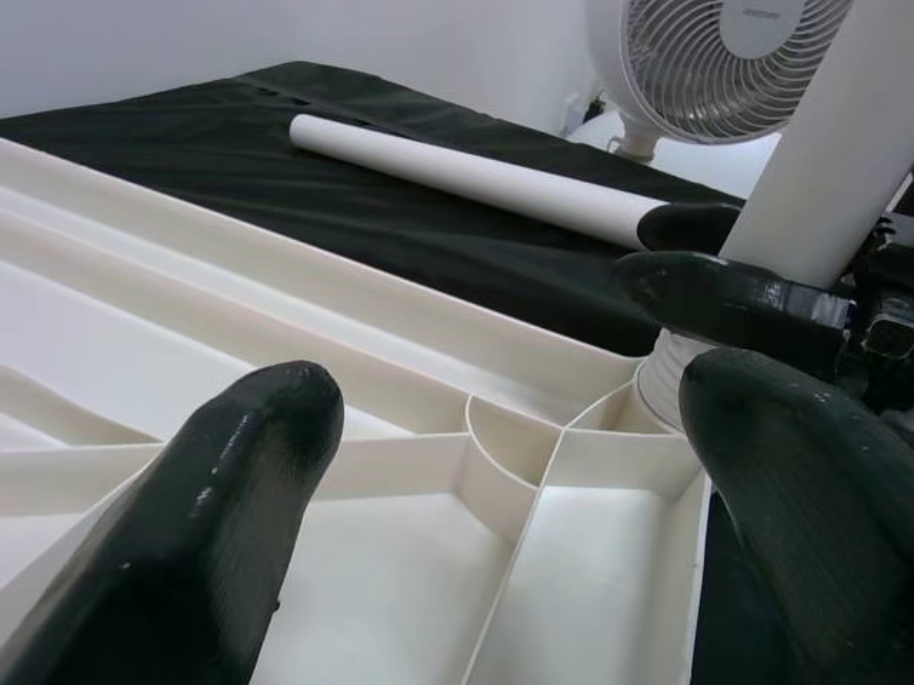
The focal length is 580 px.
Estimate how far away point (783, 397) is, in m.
0.076
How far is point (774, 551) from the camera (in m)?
0.076
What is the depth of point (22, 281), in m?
0.264
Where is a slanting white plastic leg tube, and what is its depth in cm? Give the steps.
Location: (594, 210)
Edges: (468, 198), (479, 157)
Size in pixels = sqrt((479 - 468)^2 + (198 - 157)^2) = 42 px
Real size ≈ 3.0 cm
Depth = focal length * real size / size in pixels = 580 * 3.0 / 42 = 41.4 cm
